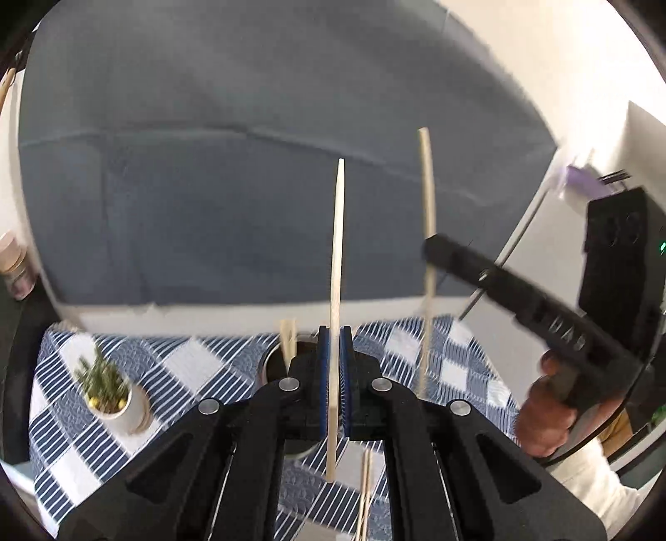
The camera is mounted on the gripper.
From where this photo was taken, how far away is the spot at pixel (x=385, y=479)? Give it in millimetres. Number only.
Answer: 281
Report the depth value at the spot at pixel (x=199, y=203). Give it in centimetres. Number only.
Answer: 30.2
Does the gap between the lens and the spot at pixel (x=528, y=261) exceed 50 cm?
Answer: Yep
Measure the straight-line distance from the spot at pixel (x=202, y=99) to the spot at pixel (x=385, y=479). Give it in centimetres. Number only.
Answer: 55.9
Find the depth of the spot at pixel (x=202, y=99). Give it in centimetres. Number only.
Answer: 21.7
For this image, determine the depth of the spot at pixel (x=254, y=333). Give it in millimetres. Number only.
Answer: 432
